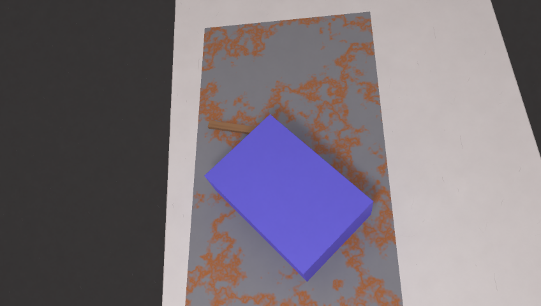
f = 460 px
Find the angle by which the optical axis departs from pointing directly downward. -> 25 deg
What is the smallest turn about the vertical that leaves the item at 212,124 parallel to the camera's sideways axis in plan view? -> 13 deg
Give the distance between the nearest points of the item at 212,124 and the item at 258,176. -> 0.5 cm
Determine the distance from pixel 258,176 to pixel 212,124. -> 15.6 cm
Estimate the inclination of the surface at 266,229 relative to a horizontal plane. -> 0 deg
